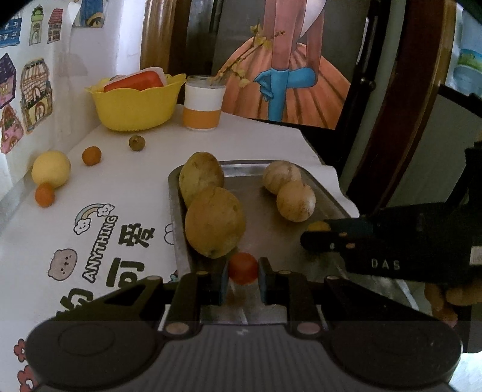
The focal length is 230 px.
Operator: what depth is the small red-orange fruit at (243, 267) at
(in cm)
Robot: 14.5 cm
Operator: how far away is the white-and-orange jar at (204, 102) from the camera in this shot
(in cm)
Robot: 39.6 cm
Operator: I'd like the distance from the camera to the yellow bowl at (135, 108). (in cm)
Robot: 33.7 cm
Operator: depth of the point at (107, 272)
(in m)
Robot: 0.170 m
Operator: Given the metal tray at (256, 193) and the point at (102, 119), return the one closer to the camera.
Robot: The metal tray at (256, 193)
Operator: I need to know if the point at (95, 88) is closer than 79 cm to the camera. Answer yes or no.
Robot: Yes
